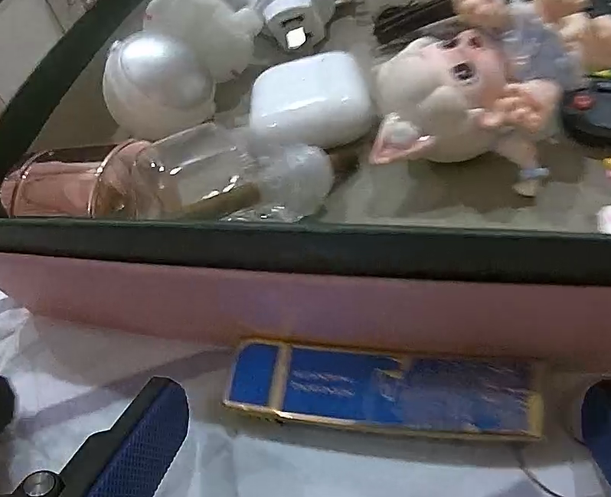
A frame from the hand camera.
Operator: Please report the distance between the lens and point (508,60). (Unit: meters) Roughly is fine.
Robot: 0.12 m
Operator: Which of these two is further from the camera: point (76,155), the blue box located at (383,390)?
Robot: point (76,155)
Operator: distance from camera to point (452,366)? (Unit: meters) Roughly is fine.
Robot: 0.11 m
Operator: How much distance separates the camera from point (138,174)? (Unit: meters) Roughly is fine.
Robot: 0.12 m
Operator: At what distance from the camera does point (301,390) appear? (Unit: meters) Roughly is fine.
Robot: 0.11 m
